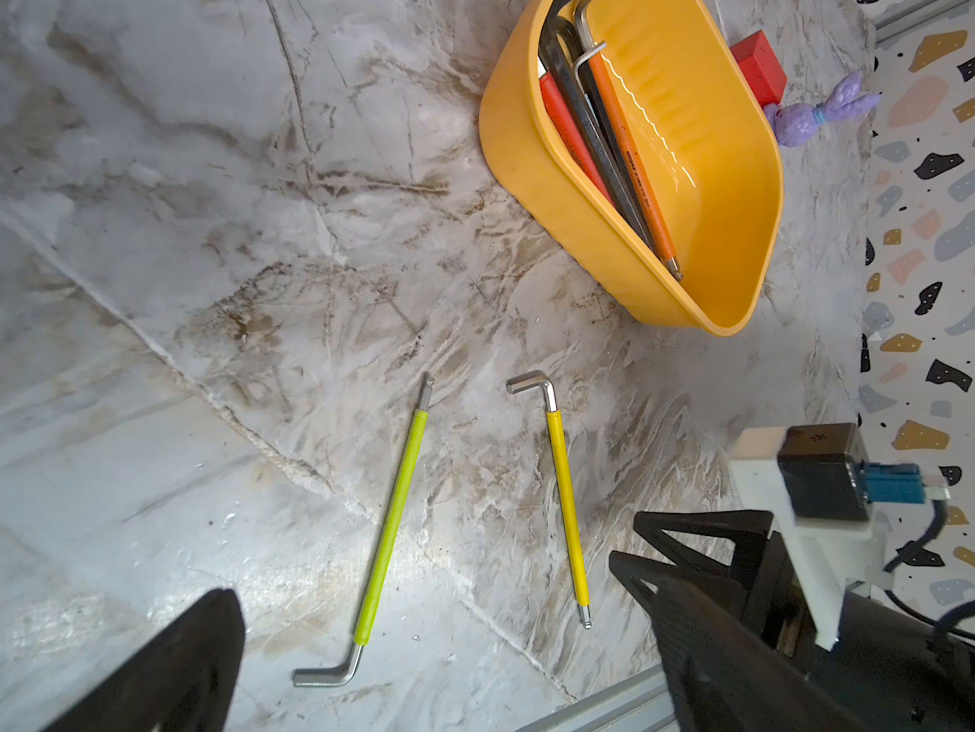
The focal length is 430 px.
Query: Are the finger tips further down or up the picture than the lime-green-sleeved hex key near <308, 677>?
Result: up
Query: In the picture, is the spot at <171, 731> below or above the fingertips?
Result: below
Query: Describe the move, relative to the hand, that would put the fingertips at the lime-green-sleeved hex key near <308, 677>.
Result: 7.2 centimetres left, 14.7 centimetres down, 6.8 centimetres forward
